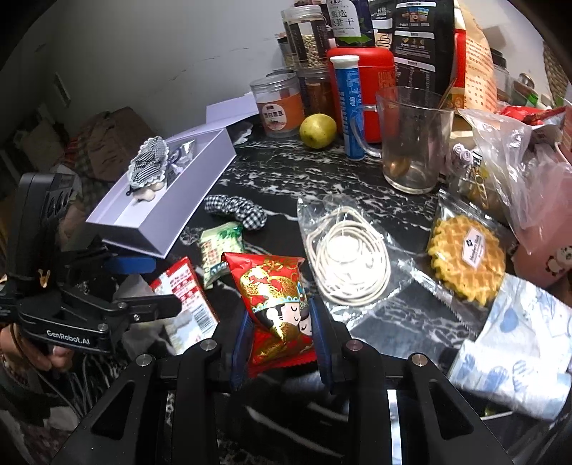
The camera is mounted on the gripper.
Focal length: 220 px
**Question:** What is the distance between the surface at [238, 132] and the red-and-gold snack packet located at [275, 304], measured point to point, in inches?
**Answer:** 16.3 inches

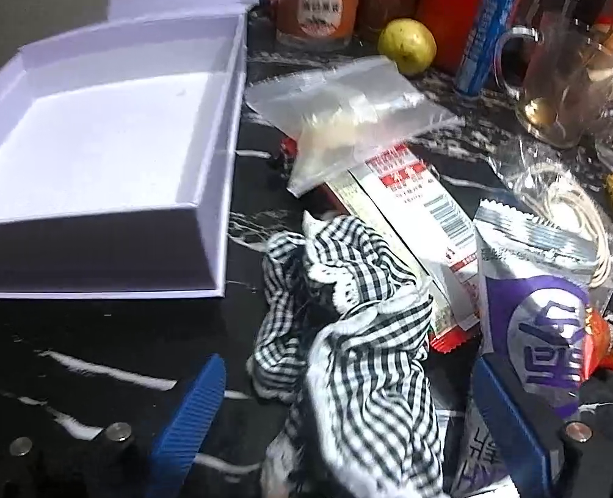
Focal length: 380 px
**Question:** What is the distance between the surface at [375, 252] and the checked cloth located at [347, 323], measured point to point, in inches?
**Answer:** 1.8 inches

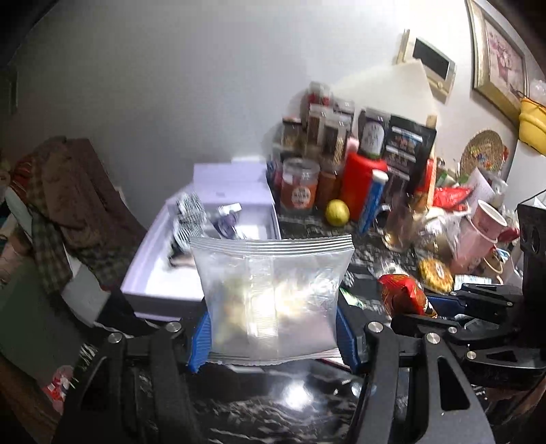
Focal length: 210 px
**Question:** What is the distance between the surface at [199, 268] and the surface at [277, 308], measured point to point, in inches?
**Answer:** 1.7 inches

